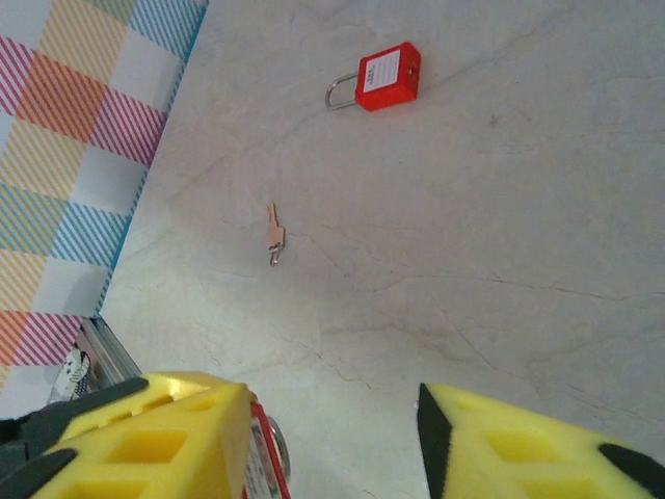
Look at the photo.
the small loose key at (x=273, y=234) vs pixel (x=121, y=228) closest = The small loose key at (x=273, y=234).
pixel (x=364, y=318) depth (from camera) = 298 mm.
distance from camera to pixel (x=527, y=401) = 218 mm.
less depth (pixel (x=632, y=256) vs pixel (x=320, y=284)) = Pixel (x=632, y=256).
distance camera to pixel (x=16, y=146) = 524 mm.
